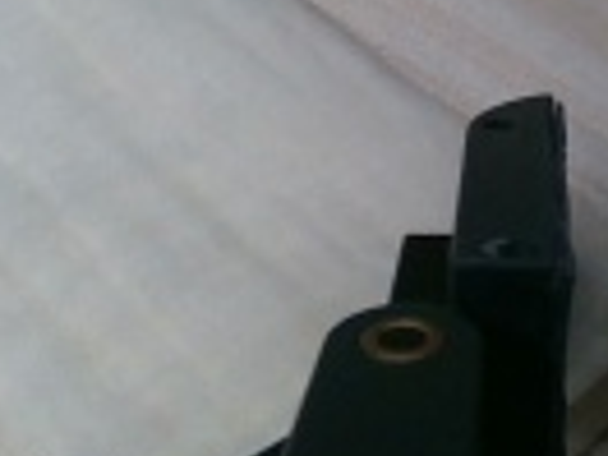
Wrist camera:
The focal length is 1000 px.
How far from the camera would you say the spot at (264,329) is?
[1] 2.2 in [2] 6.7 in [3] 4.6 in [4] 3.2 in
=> 3
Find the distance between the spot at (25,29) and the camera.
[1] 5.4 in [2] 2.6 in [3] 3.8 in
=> 1
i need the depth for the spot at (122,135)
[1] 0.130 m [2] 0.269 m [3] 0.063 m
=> 1
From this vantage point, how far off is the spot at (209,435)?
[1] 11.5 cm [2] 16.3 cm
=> 1
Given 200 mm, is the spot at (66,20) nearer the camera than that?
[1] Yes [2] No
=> 1
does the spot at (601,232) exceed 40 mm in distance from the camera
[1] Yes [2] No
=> 1
